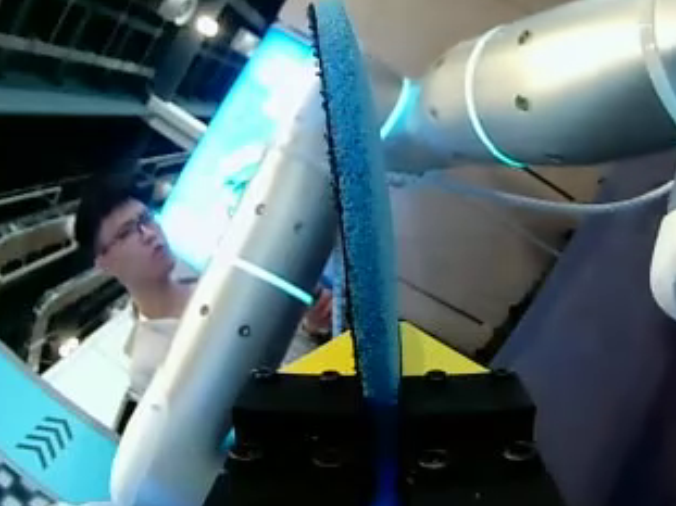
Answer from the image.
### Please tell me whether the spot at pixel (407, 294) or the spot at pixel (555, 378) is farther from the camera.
spot at pixel (407, 294)

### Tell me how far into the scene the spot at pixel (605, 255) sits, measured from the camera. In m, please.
0.75

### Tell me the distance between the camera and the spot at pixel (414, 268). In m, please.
2.26

